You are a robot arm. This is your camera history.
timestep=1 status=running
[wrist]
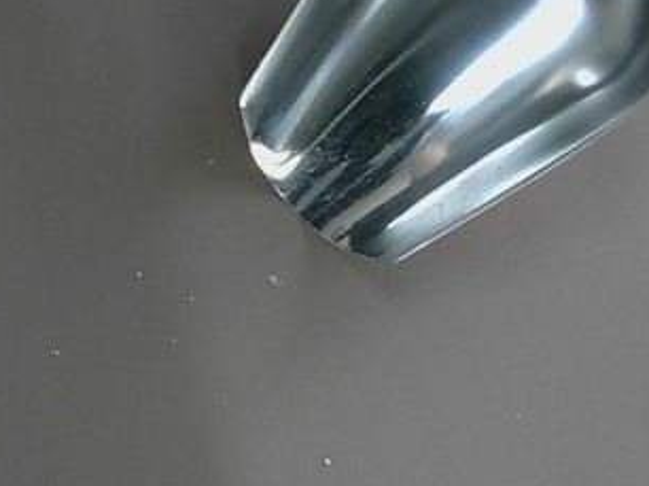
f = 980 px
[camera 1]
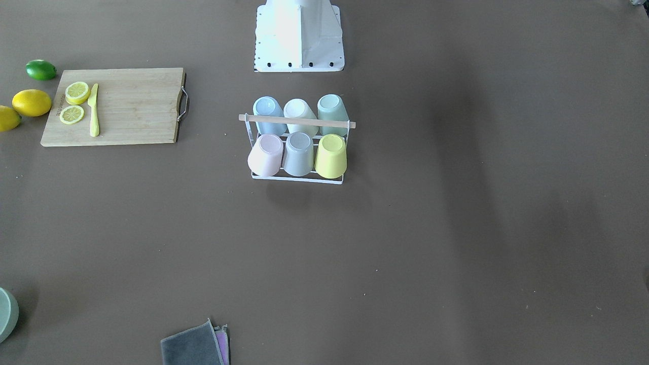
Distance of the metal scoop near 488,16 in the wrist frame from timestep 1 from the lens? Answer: around 28.8 cm
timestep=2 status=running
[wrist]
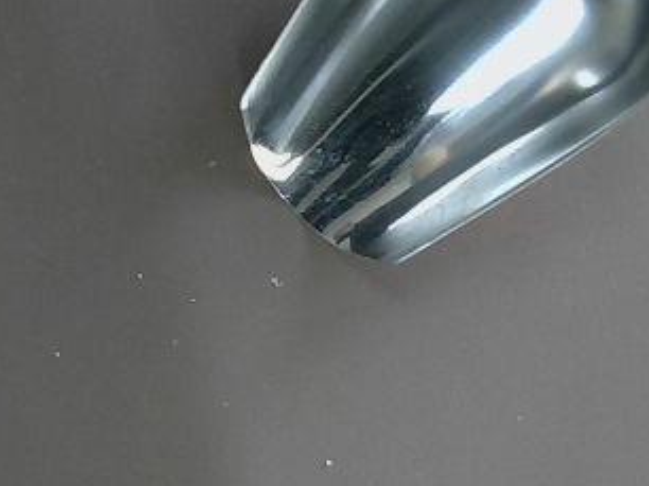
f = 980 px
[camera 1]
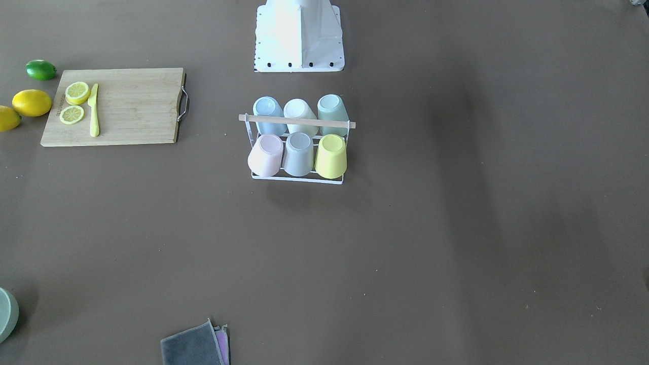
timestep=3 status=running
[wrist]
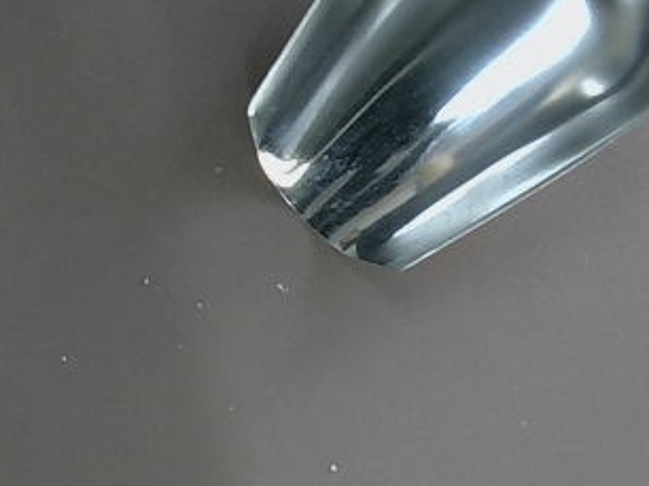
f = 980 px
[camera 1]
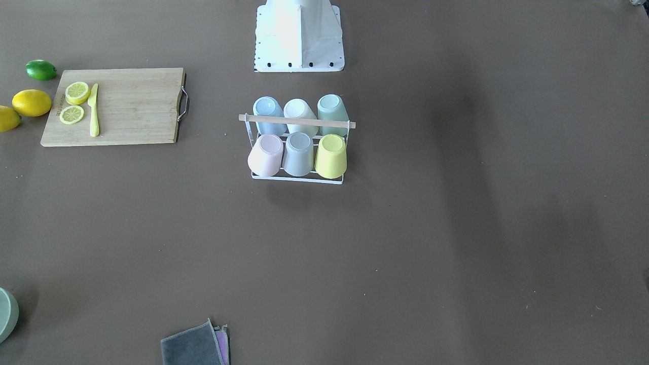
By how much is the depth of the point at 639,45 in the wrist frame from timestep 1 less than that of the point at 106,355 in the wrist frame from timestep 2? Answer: 4.3 cm
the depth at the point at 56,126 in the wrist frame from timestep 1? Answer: around 32.1 cm
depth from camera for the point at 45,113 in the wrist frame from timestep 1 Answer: around 32.1 cm
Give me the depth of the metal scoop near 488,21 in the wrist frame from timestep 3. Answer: around 29.0 cm
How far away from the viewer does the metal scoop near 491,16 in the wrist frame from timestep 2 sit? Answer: around 28.8 cm
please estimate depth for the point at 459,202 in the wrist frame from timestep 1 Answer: around 29.9 cm
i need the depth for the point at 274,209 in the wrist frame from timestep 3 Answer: around 32.0 cm
